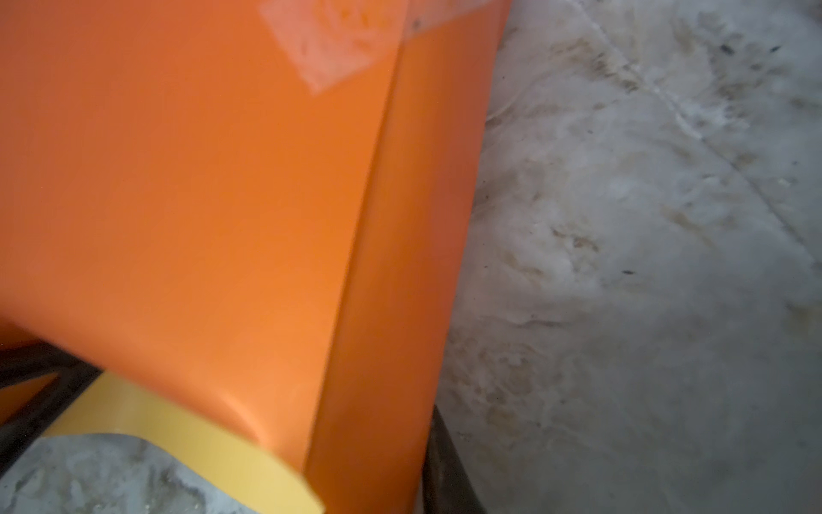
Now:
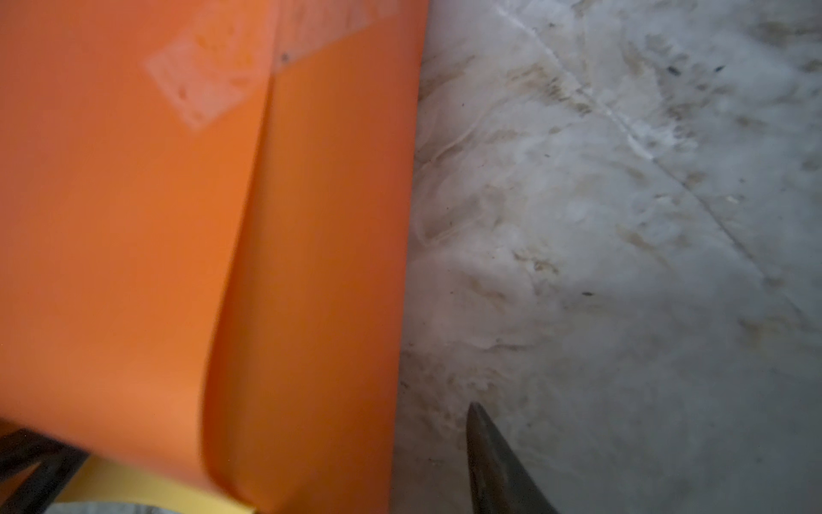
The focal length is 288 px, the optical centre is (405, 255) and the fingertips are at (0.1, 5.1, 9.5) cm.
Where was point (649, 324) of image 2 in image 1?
[692, 305]
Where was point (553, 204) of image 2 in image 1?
[595, 180]
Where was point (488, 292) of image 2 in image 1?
[524, 267]
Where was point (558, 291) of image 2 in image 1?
[597, 268]
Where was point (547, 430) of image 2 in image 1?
[581, 407]
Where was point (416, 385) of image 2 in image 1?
[446, 359]
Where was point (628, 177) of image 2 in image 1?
[675, 156]
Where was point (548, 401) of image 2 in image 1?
[584, 379]
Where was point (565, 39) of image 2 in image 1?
[613, 14]
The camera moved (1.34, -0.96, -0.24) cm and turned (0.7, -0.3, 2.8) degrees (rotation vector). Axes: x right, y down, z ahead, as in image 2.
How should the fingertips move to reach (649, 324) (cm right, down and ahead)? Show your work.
In image 1: (692, 305)
Lens distortion: small
Corrected for the turn = (692, 305) rotated by (-0.7, 0.3, -2.8) degrees = (698, 295)
Parallax in x = 698 − 649 = 49 px
Pixels from centre = 698 − 405 = 293 px
Depth = (focal length × move right − pixels from centre × move ahead) / parallax = (288 × 1.34 − 293 × (-0.24)) / 49 = (385.92 − (-70.32)) / 49 = 456.24 / 49 = 9.3 cm
Right of the camera = (x − centre x) × depth / focal length = (649 − 405) × 9.3 / 288 = 7.9 cm
Down from the camera = (y − centre y) × depth / focal length = (324 − 255) × 9.3 / 288 = 2.2 cm
Offset = (right, down, depth) − fingertips = (7.9, 2.2, 9.3) − (0.1, 5.1, 9.5) = (7.8, -2.9, -0.2) cm
Between the fingers? no
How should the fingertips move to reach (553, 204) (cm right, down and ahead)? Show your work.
In image 1: (595, 180)
Lens distortion: small
Corrected for the turn = (595, 180) rotated by (-0.7, 0.3, -2.8) degrees = (593, 174)
Parallax in x = 593 − 553 = 40 px
Pixels from centre = 593 − 405 = 188 px
Depth = (focal length × move right − pixels from centre × move ahead) / parallax = (288 × 1.34 − 188 × (-0.24)) / 40 = (385.92 − (-45.12)) / 40 = 431.04 / 40 = 10.8 cm
Right of the camera = (x − centre x) × depth / focal length = (553 − 405) × 10.8 / 288 = 5.6 cm
Down from the camera = (y − centre y) × depth / focal length = (204 − 255) × 10.8 / 288 = -1.9 cm
Offset = (right, down, depth) − fingertips = (5.6, -1.9, 10.8) − (0.1, 5.1, 9.5) = (5.5, -7.0, 1.3) cm
Between the fingers? no
